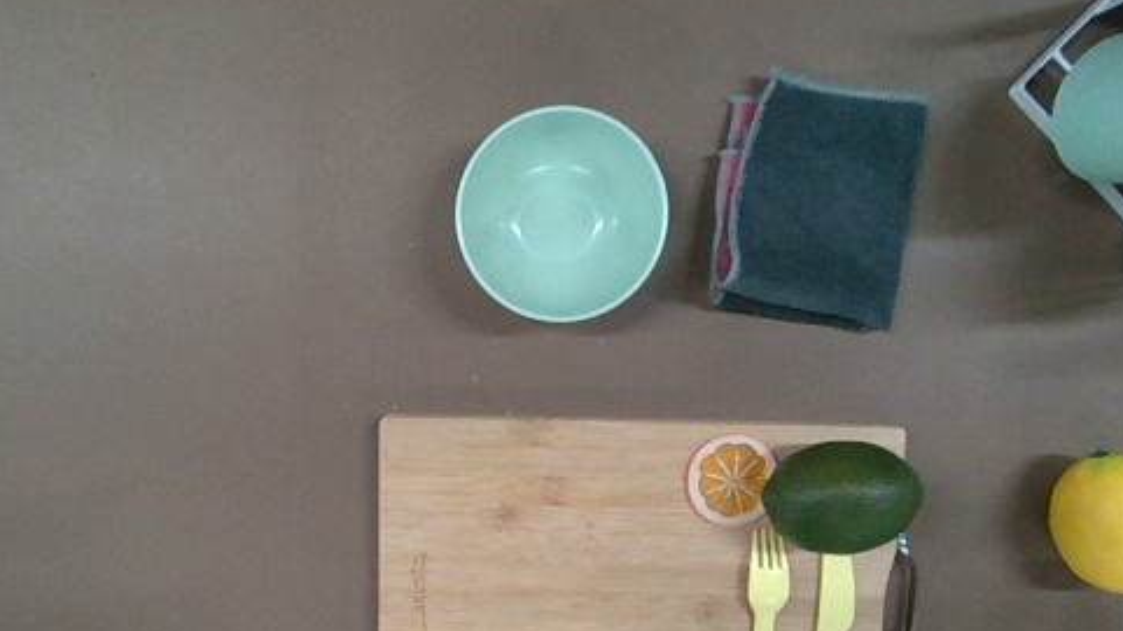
Operator: From the viewpoint of someone looking out from the camera, is the grey cloth located at <808, 239> on their right or left?
Robot: Right.
Operator: Would pulling the grey cloth located at <808, 239> to the right bring it closer to the centre of the photo?
Robot: No.
